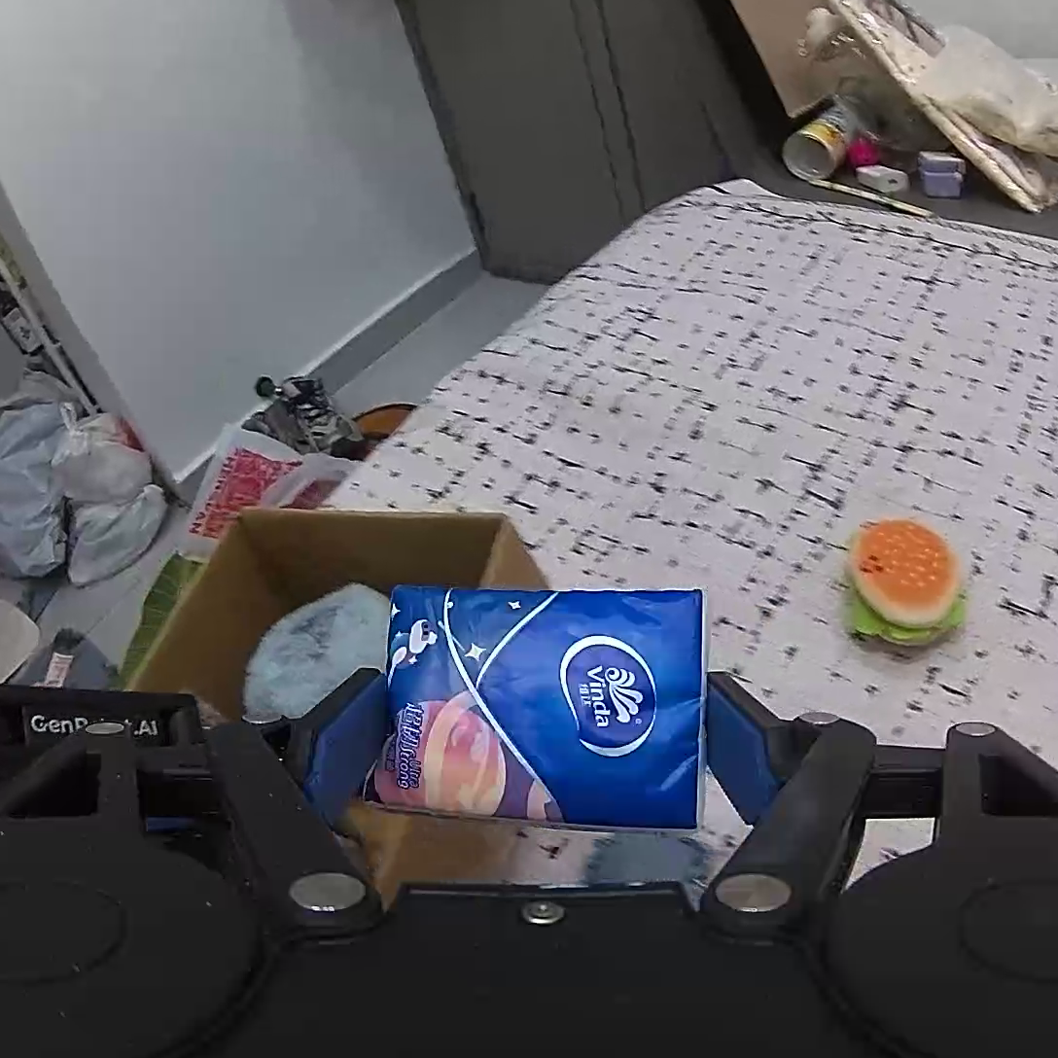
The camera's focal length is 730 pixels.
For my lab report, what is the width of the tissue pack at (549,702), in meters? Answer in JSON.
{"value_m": 0.058}
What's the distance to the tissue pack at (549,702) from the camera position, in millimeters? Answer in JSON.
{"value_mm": 126}
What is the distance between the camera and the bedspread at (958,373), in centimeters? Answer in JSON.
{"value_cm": 39.1}
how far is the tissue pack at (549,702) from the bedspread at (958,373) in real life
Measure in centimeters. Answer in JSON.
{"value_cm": 38.6}
